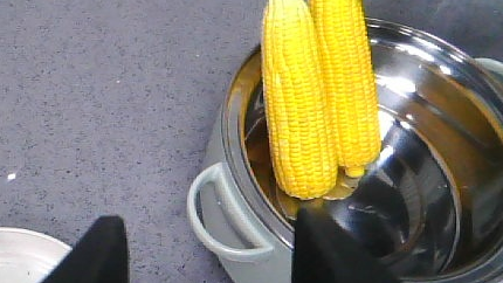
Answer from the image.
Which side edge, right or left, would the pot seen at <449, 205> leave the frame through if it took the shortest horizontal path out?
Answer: right
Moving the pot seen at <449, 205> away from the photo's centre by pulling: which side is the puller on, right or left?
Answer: right
